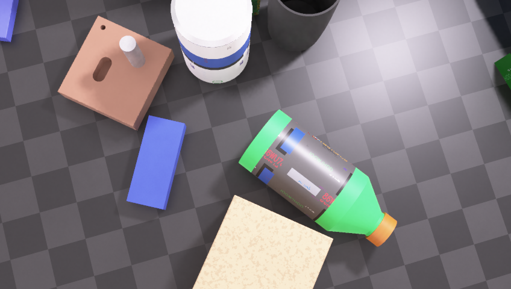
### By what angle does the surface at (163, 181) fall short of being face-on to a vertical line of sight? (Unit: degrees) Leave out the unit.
0

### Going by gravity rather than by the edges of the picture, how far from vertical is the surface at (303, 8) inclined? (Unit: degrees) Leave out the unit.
90

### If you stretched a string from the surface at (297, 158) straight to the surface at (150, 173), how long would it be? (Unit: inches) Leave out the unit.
5.7

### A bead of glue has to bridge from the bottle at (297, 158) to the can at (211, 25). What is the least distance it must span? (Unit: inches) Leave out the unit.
2.3

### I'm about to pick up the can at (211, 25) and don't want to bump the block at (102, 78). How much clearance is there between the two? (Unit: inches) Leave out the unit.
0.4

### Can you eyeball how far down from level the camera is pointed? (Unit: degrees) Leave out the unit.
81

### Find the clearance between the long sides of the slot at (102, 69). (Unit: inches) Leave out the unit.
0.5

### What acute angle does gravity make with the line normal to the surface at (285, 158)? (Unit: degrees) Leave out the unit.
12

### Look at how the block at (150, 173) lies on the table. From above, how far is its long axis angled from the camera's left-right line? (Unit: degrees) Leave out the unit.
77

